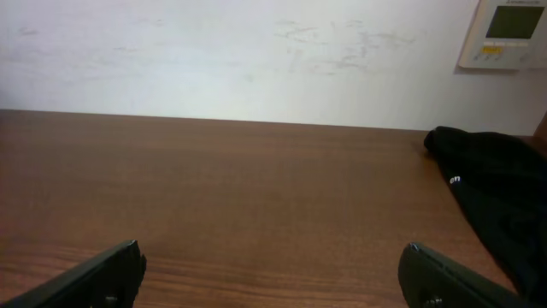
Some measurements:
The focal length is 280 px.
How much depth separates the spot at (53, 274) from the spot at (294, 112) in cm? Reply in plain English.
From the camera, the spot at (294, 112) is more distant than the spot at (53, 274) by 34.2cm.
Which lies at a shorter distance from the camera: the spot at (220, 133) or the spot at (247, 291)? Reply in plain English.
Out of the spot at (220, 133) and the spot at (247, 291), closest to the camera is the spot at (247, 291).
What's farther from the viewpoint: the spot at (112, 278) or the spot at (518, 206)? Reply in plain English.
Of the two, the spot at (112, 278) and the spot at (518, 206), the farther is the spot at (518, 206).
